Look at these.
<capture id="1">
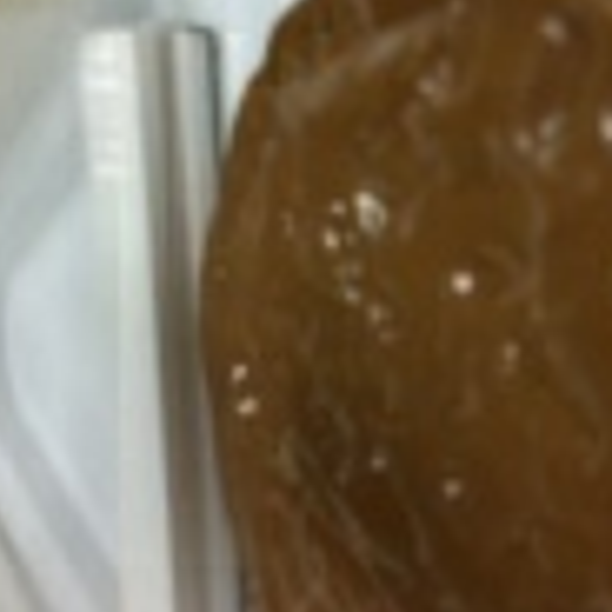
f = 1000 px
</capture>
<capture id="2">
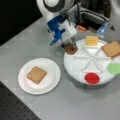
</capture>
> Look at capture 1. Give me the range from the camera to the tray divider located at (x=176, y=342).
93 mm
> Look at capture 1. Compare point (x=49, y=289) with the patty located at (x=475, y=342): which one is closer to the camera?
the patty located at (x=475, y=342)
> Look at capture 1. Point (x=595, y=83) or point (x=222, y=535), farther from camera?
point (x=222, y=535)
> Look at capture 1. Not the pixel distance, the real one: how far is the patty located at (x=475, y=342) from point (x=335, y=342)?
17 mm
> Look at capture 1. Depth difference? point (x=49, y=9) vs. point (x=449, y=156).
37 mm
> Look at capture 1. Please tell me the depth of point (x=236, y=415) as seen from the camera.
89 mm
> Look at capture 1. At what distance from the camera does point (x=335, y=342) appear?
72 mm
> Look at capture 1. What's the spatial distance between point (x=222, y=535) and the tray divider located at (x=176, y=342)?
20 mm
